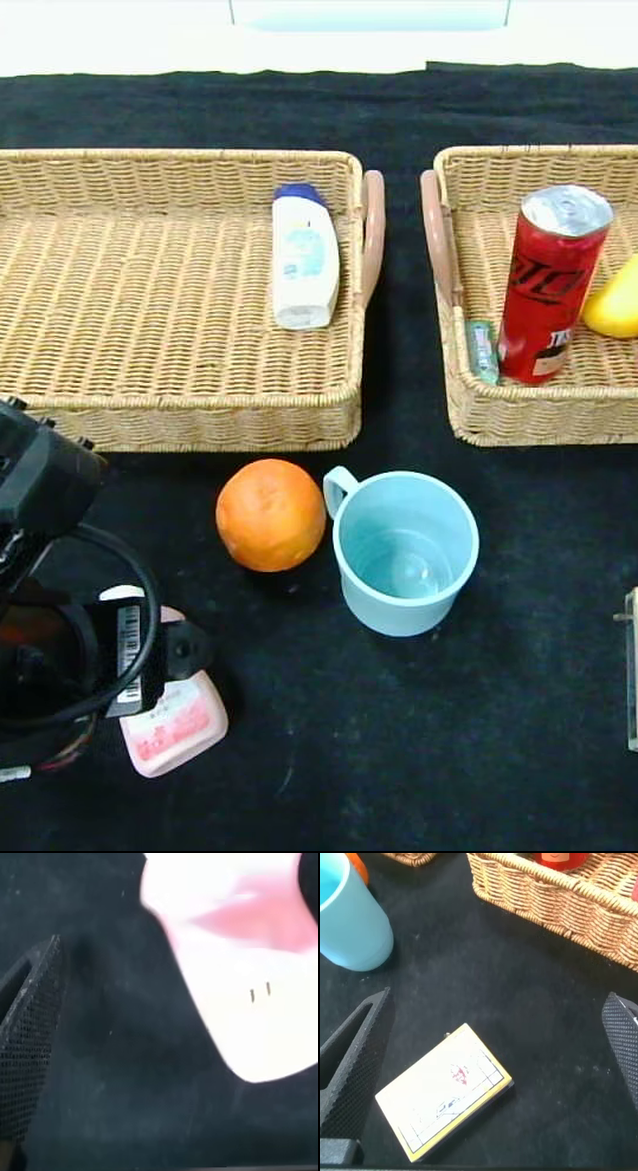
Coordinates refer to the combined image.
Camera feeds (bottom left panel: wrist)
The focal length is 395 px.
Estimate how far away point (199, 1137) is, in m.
0.201
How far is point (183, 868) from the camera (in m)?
0.110
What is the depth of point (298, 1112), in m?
0.204
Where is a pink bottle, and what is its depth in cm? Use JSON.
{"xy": [242, 969], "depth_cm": 12.5}
